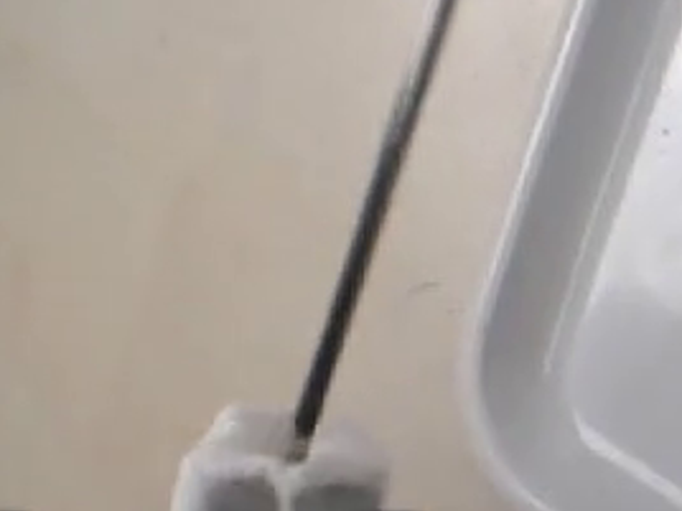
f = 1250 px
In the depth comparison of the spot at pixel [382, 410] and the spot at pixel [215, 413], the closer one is the spot at pixel [382, 410].
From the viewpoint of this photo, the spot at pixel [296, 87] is 0.316 m away.
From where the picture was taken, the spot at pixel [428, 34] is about 0.282 m away.
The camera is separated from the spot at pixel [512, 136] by 0.260 m.
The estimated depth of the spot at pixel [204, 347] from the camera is 0.338 m.
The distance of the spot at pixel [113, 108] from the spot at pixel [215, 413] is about 0.110 m.
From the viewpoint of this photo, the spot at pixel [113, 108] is 0.386 m away.
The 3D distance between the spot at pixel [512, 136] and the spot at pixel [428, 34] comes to 0.036 m.
